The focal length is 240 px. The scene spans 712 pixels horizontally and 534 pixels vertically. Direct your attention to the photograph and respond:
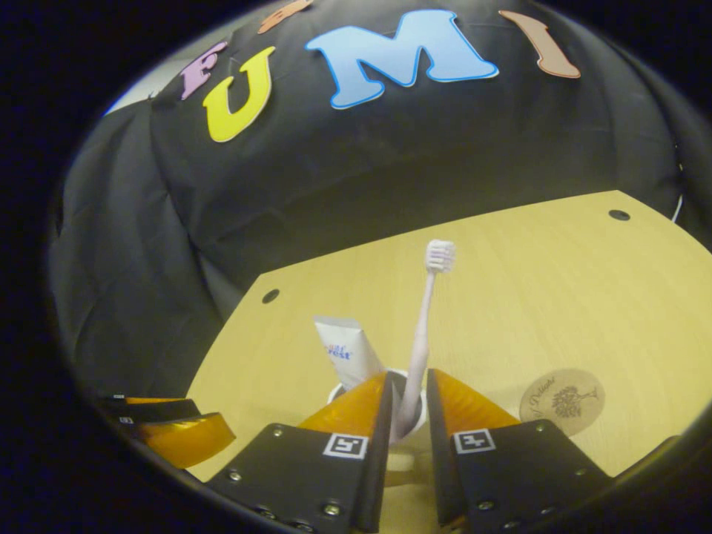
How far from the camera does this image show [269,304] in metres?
0.555

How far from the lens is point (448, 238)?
49.7 centimetres

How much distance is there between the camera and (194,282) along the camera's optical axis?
79.3 centimetres

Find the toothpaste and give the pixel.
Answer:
(344, 354)

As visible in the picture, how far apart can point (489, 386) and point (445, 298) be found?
17.2 centimetres

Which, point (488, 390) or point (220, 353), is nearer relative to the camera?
point (488, 390)

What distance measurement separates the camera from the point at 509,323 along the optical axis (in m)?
0.243

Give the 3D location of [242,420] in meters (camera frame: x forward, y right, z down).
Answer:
(0.263, -0.183, 0.244)

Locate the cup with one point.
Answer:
(403, 430)

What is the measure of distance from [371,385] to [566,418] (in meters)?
0.177

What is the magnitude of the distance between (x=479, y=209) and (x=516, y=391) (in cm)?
49.0

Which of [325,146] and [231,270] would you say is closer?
[325,146]

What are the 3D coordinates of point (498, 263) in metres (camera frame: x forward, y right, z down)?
(0.353, 0.233, -0.011)

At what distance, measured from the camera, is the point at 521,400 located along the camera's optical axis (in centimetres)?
15.0

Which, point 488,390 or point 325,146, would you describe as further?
point 325,146

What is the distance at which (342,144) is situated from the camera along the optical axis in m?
0.471

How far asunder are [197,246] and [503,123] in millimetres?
1003

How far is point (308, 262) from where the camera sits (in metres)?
0.695

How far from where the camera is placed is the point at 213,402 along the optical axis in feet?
1.052
